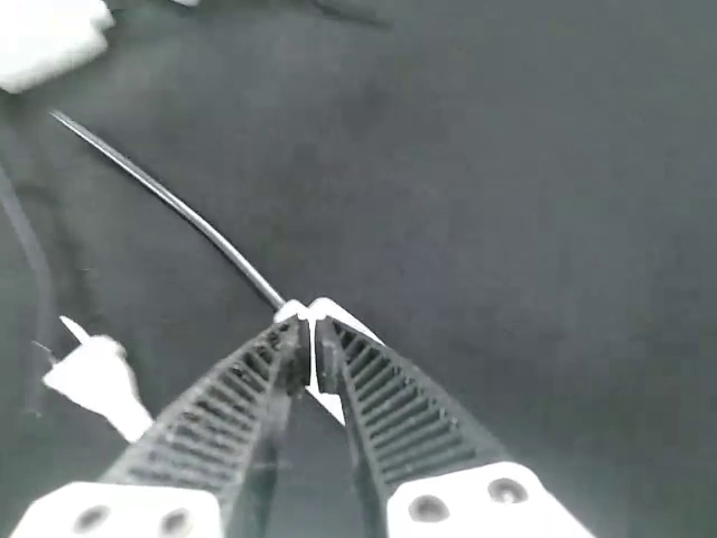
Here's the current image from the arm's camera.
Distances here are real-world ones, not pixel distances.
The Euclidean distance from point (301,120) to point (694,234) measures 6.7 inches.
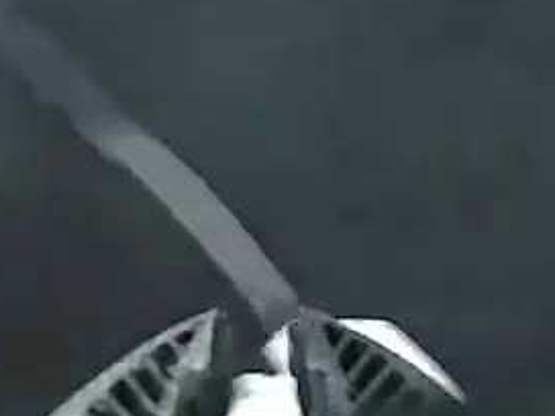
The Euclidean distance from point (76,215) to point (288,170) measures 2.2 inches.
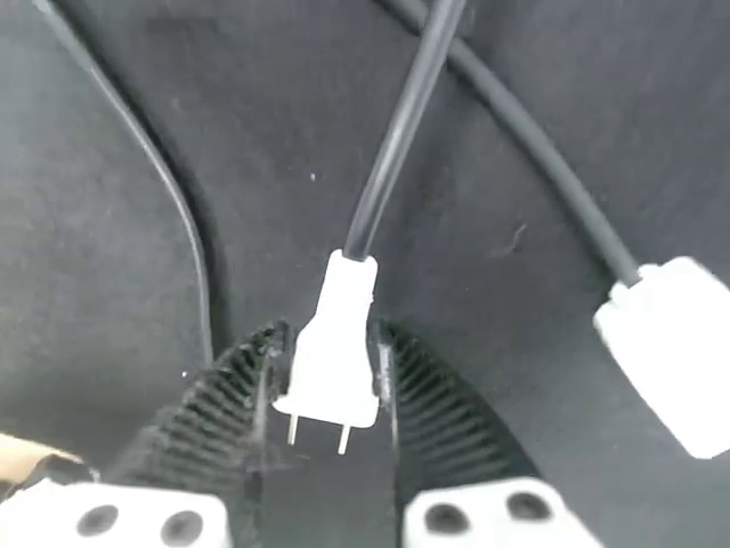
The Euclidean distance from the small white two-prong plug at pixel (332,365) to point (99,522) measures 2.2 inches.
